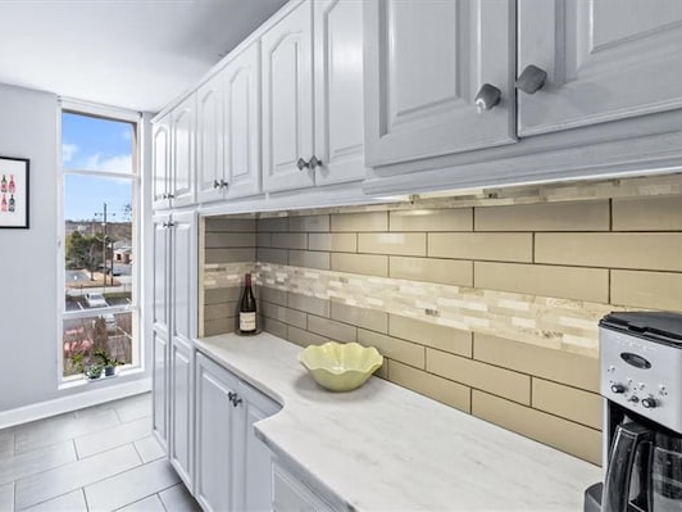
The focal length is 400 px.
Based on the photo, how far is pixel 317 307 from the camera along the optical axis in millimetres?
1868

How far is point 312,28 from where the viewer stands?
50.4 inches

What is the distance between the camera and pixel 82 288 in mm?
3515

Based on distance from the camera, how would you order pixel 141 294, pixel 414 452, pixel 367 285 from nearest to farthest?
pixel 414 452, pixel 367 285, pixel 141 294

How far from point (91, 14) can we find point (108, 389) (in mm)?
2972

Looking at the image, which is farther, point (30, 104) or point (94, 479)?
point (30, 104)

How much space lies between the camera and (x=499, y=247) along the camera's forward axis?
114cm

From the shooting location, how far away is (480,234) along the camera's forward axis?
1.19 metres

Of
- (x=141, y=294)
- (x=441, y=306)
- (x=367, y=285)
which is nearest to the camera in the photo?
(x=441, y=306)

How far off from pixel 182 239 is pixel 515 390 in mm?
1790

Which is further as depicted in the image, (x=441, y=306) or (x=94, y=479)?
(x=94, y=479)

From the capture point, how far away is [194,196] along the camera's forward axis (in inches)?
82.3

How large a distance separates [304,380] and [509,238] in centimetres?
88

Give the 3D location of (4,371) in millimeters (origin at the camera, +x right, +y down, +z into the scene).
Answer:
(-2620, 897, 3024)

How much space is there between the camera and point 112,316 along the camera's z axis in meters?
3.67

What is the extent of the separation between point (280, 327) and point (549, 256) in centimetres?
143

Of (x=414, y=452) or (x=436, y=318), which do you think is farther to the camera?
(x=436, y=318)

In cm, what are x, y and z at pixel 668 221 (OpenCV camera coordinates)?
(68, -7, 85)

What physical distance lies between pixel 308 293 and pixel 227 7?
1453mm

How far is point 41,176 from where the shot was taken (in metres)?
3.16

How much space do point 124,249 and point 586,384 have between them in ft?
12.6

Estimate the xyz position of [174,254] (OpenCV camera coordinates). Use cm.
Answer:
(-96, -1, 228)

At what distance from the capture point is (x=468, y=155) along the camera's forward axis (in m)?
0.76
